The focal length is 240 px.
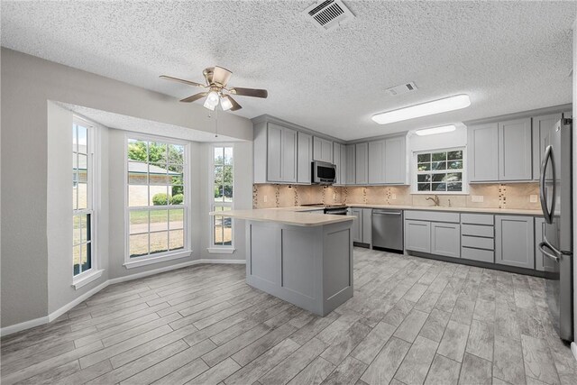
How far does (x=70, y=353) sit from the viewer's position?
1882mm

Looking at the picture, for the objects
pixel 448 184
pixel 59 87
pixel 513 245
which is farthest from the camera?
pixel 448 184

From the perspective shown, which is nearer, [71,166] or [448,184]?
[71,166]

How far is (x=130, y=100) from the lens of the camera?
287 centimetres

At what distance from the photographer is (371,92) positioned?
308cm

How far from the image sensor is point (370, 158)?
572 cm

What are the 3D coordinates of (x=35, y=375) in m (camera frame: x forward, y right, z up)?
(1.66, -1.75, -1.27)

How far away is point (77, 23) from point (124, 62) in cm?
56

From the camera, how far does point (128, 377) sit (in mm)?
1629

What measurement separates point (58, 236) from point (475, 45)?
4.39m

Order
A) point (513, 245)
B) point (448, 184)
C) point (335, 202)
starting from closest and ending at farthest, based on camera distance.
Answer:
point (513, 245) → point (448, 184) → point (335, 202)

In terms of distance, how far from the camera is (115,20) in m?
1.79

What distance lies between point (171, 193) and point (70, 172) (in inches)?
56.2

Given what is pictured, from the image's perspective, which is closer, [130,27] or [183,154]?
[130,27]

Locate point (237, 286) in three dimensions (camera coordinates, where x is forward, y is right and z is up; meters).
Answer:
(3.21, -0.68, -1.26)

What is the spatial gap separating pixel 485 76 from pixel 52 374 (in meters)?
4.66

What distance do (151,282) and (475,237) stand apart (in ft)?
16.8

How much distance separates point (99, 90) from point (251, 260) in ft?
8.70

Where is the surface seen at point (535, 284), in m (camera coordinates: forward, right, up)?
(3.22, 3.31, -1.24)

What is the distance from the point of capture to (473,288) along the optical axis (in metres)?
3.10

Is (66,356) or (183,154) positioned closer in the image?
(66,356)

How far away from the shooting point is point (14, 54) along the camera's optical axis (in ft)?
7.11

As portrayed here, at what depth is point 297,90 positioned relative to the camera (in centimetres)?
305
